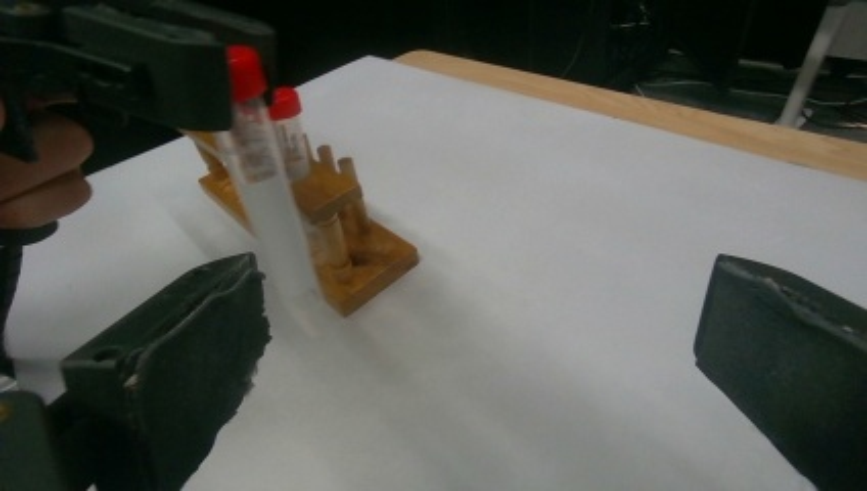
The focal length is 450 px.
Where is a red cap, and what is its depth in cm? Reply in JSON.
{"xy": [244, 66], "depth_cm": 12.2}
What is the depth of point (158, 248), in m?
0.369
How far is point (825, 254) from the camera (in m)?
0.274
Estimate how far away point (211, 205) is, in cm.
40.9
